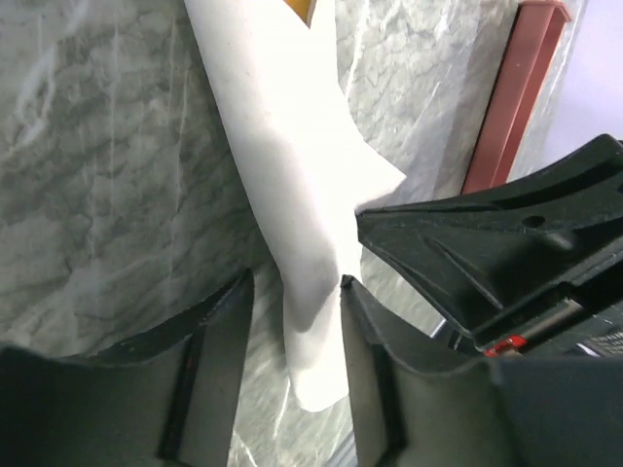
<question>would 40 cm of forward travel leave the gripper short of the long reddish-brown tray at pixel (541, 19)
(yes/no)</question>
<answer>no</answer>
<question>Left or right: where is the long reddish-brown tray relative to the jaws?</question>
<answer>right</answer>
